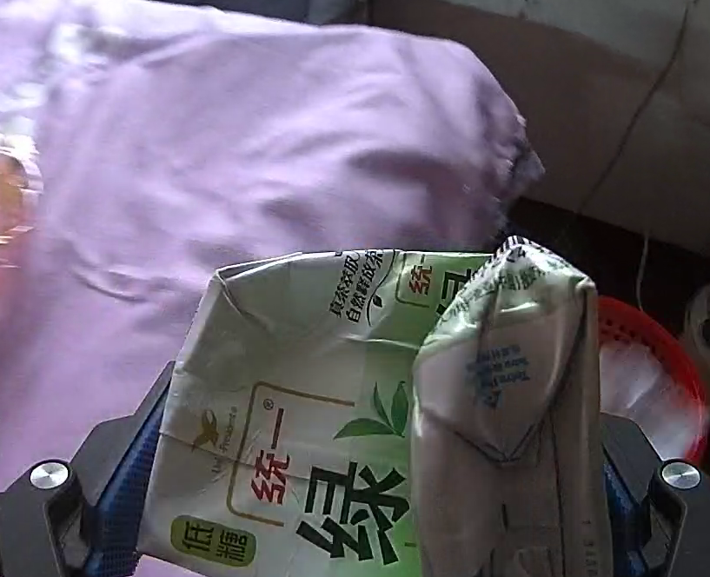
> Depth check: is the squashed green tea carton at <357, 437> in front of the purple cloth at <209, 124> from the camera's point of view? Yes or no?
Yes.
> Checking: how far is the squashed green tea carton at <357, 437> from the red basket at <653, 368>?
45cm.
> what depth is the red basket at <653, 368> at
44cm.
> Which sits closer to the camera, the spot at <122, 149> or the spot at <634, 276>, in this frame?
The spot at <122, 149>.
